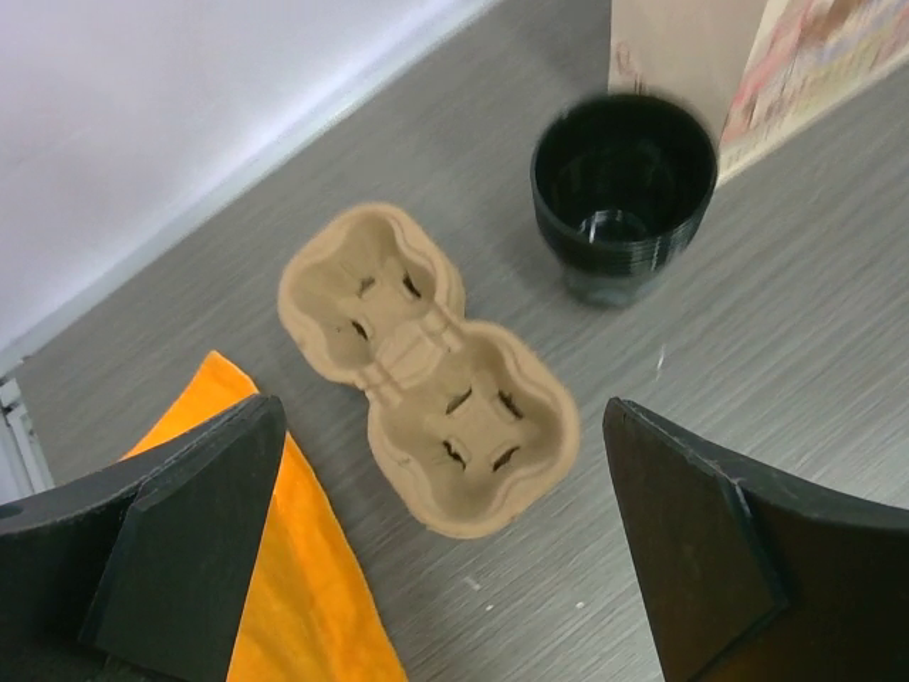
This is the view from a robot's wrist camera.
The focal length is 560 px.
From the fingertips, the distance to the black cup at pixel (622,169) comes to 240 mm.
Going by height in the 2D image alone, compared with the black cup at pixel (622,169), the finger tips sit lower.
